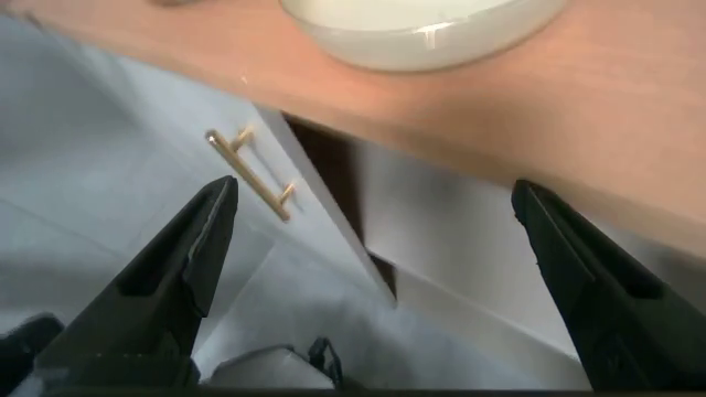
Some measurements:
I'm trying to tell which is farther from the camera, pixel column 243, row 292 or pixel column 568, row 369.
pixel column 243, row 292
Taking depth into account, what's the distance between pixel column 410, row 125 and pixel column 207, row 50? Measure in millimeters. Just the number.
141
Depth to pixel column 207, row 50, please. Measure in millimeters. Just the number.
216
Say how far pixel column 568, row 369 is from pixel column 318, row 82. Measure in millimeters. Just the number.
667
